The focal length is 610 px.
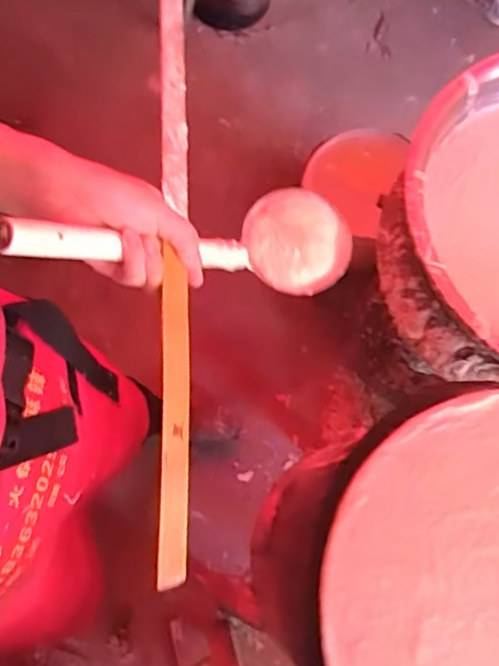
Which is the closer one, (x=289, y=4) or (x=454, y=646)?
(x=454, y=646)

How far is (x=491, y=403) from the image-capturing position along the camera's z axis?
576mm

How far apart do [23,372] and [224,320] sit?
37.85 inches

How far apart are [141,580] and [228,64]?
1.26m

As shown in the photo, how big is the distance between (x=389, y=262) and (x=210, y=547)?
2.334ft

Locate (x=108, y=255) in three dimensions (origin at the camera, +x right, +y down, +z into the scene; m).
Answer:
(-0.094, -0.052, 0.392)

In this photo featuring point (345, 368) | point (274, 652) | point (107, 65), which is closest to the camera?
point (274, 652)

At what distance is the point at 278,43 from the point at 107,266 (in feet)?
4.54

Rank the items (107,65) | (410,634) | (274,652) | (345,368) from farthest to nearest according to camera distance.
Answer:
(107,65)
(345,368)
(274,652)
(410,634)

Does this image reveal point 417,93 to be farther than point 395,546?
Yes

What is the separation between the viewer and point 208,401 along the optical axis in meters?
1.31

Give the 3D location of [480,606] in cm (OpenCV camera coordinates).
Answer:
(18.1, 21.5, 52.1)

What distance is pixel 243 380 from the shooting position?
1.36 m

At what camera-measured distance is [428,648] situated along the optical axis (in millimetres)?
509

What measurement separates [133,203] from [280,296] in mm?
1056

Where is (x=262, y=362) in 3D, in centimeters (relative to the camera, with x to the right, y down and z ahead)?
(2.5, 6.3, 138.4)

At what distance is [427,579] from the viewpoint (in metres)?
0.52

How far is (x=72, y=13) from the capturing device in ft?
5.14

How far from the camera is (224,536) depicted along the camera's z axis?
50.42 inches

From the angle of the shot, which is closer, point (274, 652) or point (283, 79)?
point (274, 652)

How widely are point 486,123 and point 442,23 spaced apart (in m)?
0.92

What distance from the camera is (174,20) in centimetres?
44.3

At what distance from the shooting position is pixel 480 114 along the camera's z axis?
0.91m
